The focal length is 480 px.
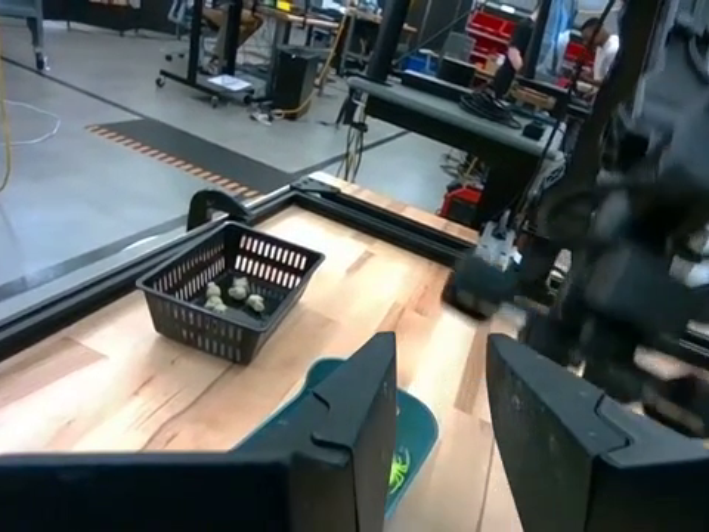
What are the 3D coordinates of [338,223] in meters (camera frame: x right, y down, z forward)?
(-0.021, -0.062, 0.714)

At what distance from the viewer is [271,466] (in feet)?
0.116

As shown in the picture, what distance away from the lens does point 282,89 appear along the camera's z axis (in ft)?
13.687

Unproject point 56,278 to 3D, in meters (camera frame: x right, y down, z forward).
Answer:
(-1.051, 0.045, 1.796)

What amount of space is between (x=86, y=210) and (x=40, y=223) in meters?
0.209

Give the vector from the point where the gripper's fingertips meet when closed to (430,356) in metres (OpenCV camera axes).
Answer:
(0.058, 0.073, 0.376)

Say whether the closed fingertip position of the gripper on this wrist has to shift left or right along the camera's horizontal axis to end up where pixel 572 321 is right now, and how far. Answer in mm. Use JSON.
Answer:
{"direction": "right", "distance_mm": 107}

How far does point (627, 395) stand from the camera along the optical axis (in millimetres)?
252

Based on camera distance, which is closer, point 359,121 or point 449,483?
point 449,483

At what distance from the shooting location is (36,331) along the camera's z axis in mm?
384

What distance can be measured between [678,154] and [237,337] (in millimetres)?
325

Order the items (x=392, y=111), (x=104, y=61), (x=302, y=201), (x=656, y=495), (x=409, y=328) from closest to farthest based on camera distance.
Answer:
(x=656, y=495), (x=409, y=328), (x=302, y=201), (x=392, y=111), (x=104, y=61)

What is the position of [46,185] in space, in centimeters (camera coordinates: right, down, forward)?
(-142.5, -37.5, 236.2)

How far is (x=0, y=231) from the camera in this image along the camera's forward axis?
6.499ft

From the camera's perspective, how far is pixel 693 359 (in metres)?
0.594

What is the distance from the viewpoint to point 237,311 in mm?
475

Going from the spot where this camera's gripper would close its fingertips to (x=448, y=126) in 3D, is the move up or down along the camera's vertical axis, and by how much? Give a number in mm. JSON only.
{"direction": "up", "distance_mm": 305}

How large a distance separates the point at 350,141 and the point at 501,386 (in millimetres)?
1152

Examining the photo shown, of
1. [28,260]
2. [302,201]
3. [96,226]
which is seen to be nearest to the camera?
[302,201]

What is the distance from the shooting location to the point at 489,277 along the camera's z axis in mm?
279

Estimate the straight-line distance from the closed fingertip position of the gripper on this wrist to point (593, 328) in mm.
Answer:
194

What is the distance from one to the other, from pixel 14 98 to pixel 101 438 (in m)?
3.680

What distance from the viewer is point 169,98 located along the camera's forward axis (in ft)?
13.150

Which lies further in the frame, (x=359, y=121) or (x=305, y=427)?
(x=359, y=121)

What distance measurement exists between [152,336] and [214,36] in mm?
4667

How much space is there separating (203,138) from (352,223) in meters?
3.026
